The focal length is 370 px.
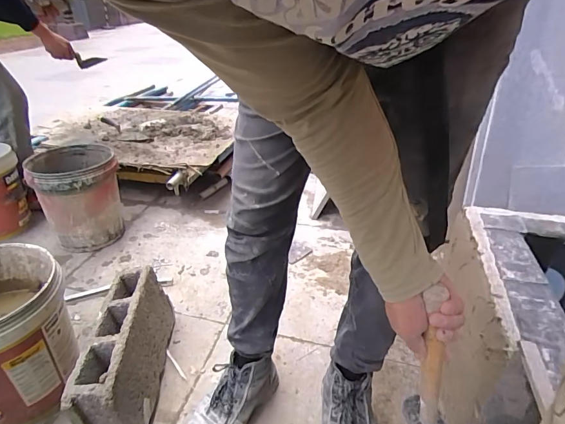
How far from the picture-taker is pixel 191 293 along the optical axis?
3.840ft

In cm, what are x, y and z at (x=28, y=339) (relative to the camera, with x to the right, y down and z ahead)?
(-50.1, 25.1, 66.3)

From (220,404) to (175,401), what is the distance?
0.539 feet

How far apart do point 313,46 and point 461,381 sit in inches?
27.29

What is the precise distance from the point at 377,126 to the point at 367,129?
0.014 meters

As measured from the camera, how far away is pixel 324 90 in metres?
0.380

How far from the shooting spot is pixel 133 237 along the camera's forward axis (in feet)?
4.748

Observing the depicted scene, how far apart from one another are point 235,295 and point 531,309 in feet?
1.681

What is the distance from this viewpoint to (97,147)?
1.388m

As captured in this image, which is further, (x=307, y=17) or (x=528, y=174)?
(x=528, y=174)

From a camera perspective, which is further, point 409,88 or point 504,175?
point 504,175

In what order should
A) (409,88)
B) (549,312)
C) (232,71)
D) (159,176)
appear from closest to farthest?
(232,71) < (409,88) < (549,312) < (159,176)

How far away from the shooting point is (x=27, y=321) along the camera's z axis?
64.9cm

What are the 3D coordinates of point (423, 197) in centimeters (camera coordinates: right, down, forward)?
(19.6, -1.8, 55.4)

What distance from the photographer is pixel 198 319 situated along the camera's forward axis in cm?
106.7

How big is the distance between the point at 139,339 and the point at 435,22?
780 millimetres

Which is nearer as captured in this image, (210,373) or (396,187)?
(396,187)

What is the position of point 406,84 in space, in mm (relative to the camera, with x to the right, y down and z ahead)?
(153, -157, 501)

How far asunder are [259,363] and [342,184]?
0.491m

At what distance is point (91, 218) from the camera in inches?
51.60

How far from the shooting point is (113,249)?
1362 millimetres

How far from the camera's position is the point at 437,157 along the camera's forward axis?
1.753ft

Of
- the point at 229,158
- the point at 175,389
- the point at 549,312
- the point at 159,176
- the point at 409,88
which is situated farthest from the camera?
the point at 229,158
